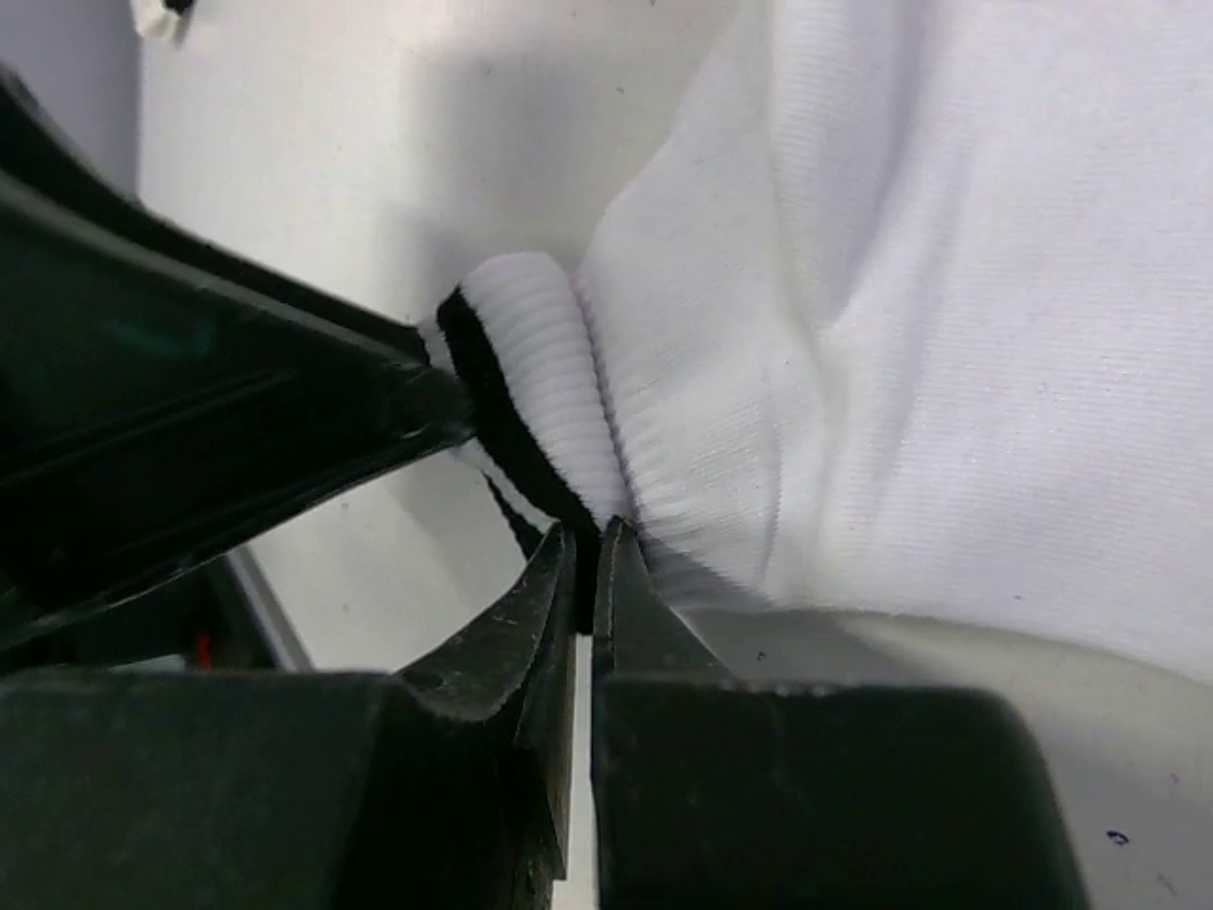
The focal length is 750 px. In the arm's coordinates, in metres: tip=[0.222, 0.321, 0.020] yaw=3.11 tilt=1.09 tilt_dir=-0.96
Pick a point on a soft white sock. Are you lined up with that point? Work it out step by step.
Soft white sock: at (895, 298)
Where the gripper would land if it went straight down: (641, 535)
Gap right in the picture ~ 0.059 m
Gap up in the picture ~ 0.044 m
Picture right, in the arm's axes = (cos(yaw), sin(yaw)) = (cos(3.11), sin(3.11)) = (-1.000, 0.032)
Picture up, in the arm's axes = (-sin(yaw), cos(yaw)) = (-0.032, -1.000)
Move = gap right * picture right + gap up * picture up = 0.059 * (-1.000, 0.032) + 0.044 * (-0.032, -1.000) = (-0.060, -0.042) m
Goal = tip + move = (0.222, 0.321) + (-0.060, -0.042) = (0.162, 0.279) m
Length of the move = sqrt((-0.060)**2 + (-0.042)**2) = 0.073 m
Lined up (within 0.02 m)? 0.073 >= 0.02, so no
